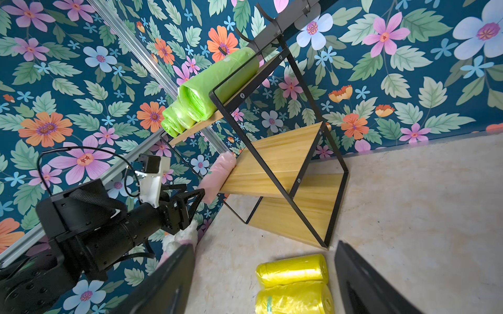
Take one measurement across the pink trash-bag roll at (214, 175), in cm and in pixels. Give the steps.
Physical span ≈ 5.1 cm
Endpoints: (208, 172), (224, 181)
Apparent span = √((224 − 208)² + (181 − 172)²) = 18 px
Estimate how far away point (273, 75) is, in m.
0.539
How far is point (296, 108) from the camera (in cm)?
57.3
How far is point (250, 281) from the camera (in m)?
0.432
